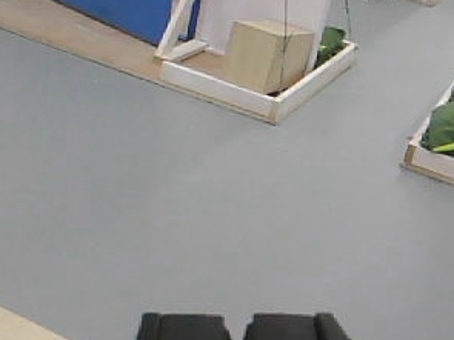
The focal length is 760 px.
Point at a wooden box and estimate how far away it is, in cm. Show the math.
Location: (270, 56)
Edge pixels: (258, 91), (276, 22)
Apparent size = √((276 - 258)² + (91 - 22)²) = 71 px
True size ≈ 28.8 cm
Depth = focal length × true size / apparent size = 760 × 28.8 / 71 = 308.3 cm
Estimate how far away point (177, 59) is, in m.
3.30
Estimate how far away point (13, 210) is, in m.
2.08
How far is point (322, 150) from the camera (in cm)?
284.8
